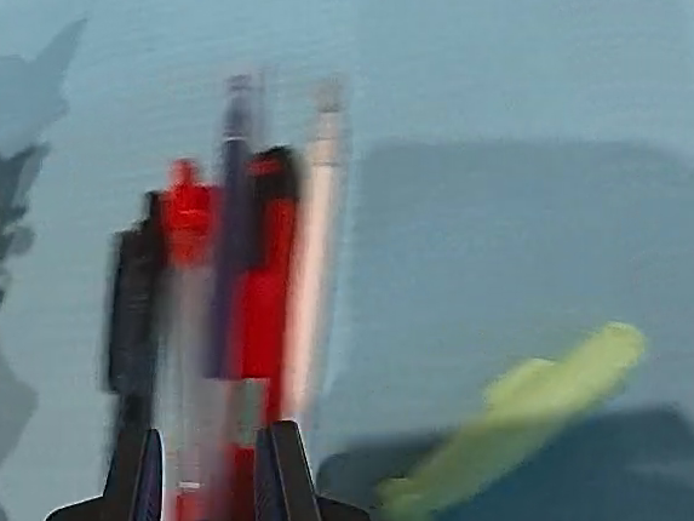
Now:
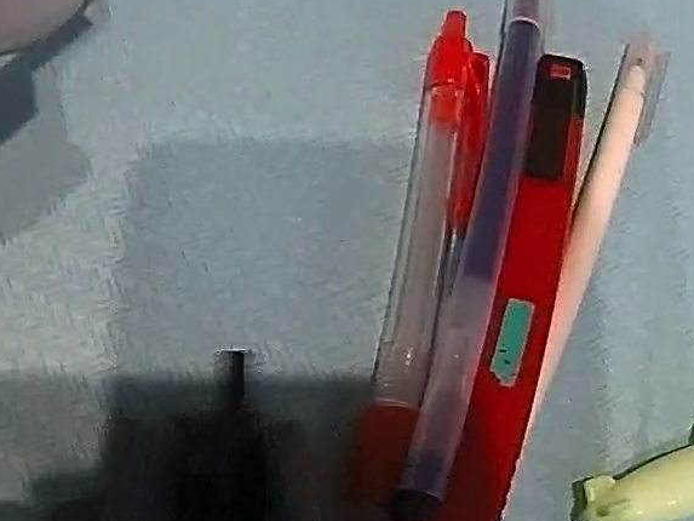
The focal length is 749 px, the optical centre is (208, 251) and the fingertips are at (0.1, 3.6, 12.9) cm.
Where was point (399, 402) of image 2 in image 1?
[191, 486]
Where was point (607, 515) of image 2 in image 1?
[395, 512]
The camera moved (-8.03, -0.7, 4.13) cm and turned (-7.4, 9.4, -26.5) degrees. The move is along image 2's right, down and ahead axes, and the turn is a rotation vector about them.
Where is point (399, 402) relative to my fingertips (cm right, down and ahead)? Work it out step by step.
In image 1: (191, 486)
Lens distortion: small
Without the rotation = (191, 486) rotated by (7.4, -9.4, 26.5) degrees = (-9, 332)
Disparity in x = -9 - 399 = -408 px
Pixels from centre = -9 - 208 = -217 px
Depth = (focal length * move right - pixels from centre * move ahead) / disparity = (749 * (-8.03) - (-217) * 4.13) / (-408) = (-6014.47 - (-896.21)) / (-408) = -5118.26 / (-408) = 12.5 cm
Right of the camera = (x - centre x) * depth / focal length = (399 - 208) * 12.5 / 749 = 3.2 cm
Down from the camera = (y - centre y) * depth / focal length = (402 - 251) * 12.5 / 749 = 2.5 cm
Offset = (right, down, depth) - fingertips = (3.2, 2.5, 12.5) - (0.1, 3.6, 12.9) = (3.1, -1.1, -0.4) cm
Between the fingers? maybe
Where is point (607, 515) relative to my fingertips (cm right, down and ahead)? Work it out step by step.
In image 1: (395, 512)
Lens distortion: too large to triangulate
Depth ~ 11.3 cm
Right of the camera ~ 7.1 cm
Down from the camera ~ 4.7 cm
Offset = (right, down, depth) - fingertips = (7.1, 4.7, 11.3) - (0.1, 3.6, 12.9) = (7.0, 1.1, -1.6) cm
Between the fingers? no
